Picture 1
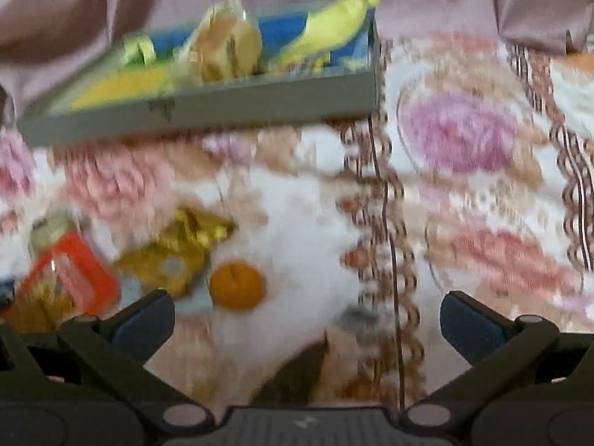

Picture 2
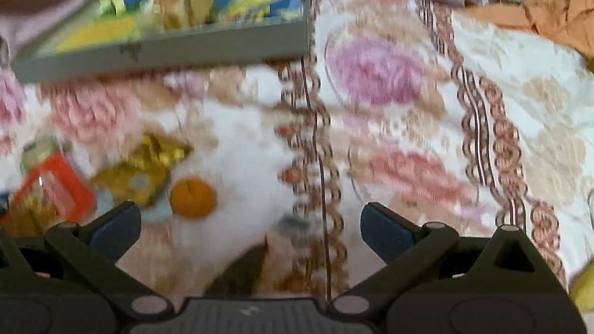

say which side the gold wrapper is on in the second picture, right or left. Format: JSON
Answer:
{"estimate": "left"}
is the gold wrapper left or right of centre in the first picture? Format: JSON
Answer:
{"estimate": "left"}
